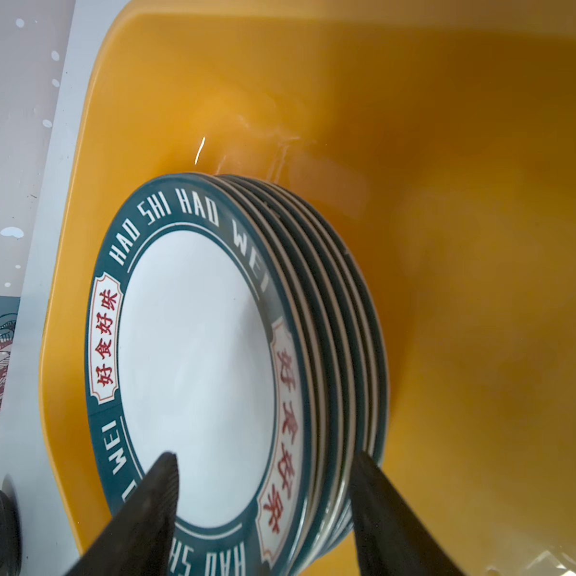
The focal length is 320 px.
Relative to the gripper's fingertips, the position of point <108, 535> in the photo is lower.
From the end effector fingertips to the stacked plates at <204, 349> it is 6.4 centimetres.
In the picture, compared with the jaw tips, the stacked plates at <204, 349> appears higher.
